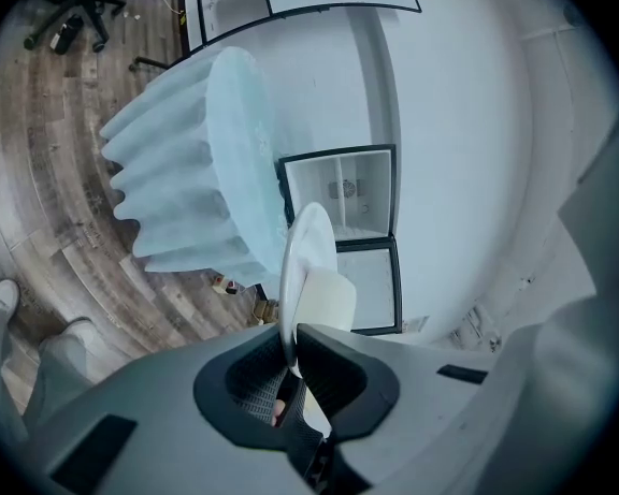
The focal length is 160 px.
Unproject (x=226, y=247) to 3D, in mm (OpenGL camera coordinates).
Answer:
(-196, -1, -353)

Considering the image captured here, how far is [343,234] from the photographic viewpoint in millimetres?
745

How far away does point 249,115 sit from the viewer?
1.211ft

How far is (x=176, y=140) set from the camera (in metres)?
0.213

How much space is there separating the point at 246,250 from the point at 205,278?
36.37 inches

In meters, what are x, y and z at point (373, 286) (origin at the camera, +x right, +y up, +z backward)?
(0.265, -0.161, -0.648)

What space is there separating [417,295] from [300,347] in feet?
6.478

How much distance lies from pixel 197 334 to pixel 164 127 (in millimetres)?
1165

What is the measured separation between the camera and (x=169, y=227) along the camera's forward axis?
31.3 centimetres

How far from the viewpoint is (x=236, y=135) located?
1.004 feet

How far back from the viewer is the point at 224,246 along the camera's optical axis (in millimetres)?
353

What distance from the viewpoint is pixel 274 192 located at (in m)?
0.555

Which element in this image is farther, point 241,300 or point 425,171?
point 241,300

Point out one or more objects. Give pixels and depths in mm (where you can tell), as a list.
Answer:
- plate [303,265]
- fridge [355,197]: 809 mm

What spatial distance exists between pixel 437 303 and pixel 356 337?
232.4 cm

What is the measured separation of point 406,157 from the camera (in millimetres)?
899

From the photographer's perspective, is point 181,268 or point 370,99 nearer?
point 181,268

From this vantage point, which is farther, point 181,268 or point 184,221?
point 181,268
